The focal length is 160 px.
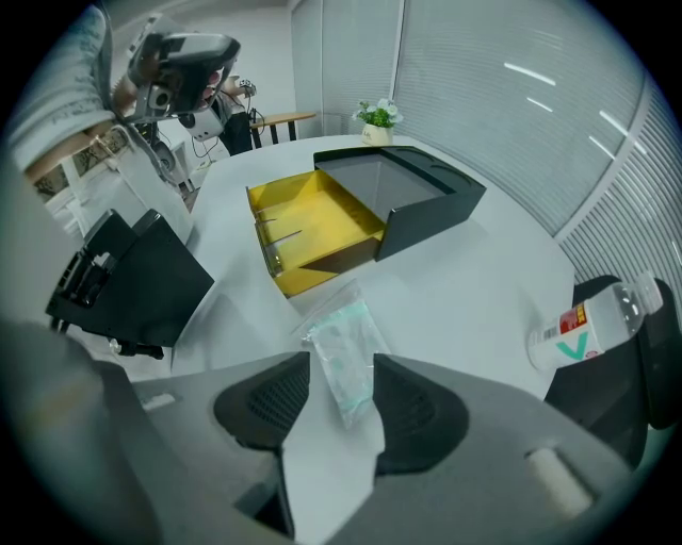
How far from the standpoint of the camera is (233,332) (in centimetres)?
15.2

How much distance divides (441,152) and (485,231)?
63.0 centimetres

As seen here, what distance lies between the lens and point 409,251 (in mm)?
224

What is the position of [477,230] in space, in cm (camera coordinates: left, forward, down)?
(-28.3, 27.0, -9.3)

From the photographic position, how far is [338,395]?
125mm

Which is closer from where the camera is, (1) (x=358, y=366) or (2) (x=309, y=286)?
(1) (x=358, y=366)

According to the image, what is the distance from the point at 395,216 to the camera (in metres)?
0.151

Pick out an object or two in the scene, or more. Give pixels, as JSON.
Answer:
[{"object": "clear plastic packet", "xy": [344, 339]}]

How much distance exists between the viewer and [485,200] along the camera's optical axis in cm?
35.9

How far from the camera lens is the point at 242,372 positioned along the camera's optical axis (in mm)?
64

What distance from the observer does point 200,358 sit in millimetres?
132

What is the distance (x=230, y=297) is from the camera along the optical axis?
17.4 centimetres

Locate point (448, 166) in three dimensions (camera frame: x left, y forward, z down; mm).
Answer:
(-214, 253, -218)

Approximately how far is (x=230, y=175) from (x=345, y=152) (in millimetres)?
354

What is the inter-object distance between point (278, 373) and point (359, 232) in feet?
0.667

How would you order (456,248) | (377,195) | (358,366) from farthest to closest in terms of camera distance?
(456,248) > (377,195) > (358,366)

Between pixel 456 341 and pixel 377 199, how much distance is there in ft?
0.637

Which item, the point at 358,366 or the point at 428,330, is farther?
the point at 428,330
